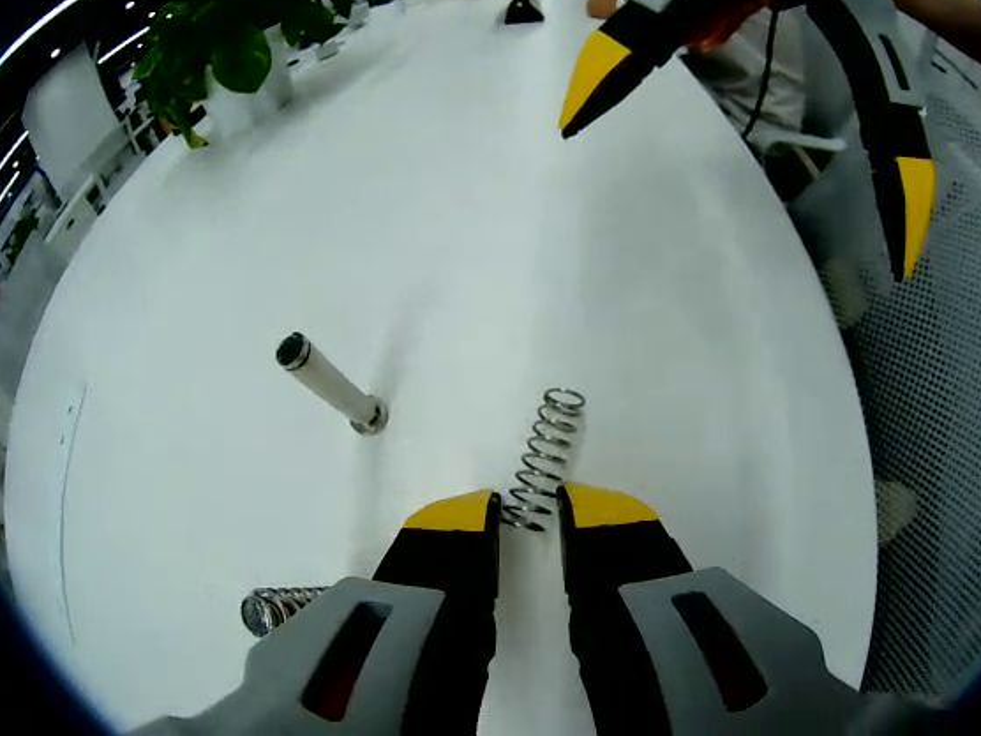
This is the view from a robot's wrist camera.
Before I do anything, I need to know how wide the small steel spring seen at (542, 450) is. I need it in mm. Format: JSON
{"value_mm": 18}
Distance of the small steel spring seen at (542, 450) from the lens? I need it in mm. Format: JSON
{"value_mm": 133}
